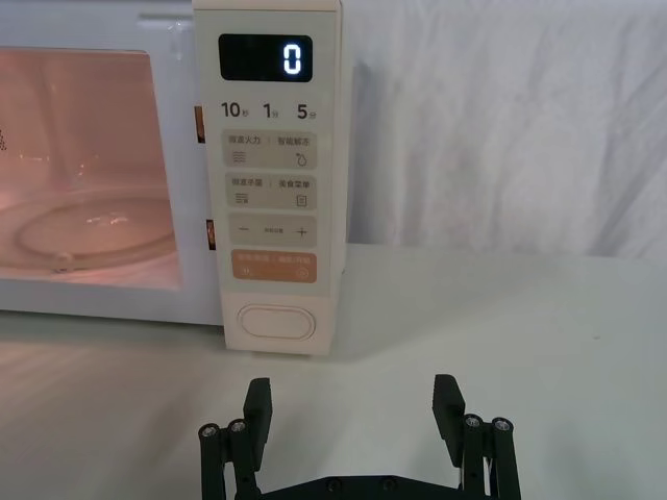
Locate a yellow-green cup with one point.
There isn't a yellow-green cup in this view.
Roughly how far is the display located at [266, 58] from point [227, 103] in the actual scene? Give it in centimetres. Round it.
Roughly 3 cm.
If you measured straight from the plain pill-shaped button located at [276, 322] to point [324, 156] with a ruler, what would you get? Give it in centimetres. Round it.
Roughly 13 cm.
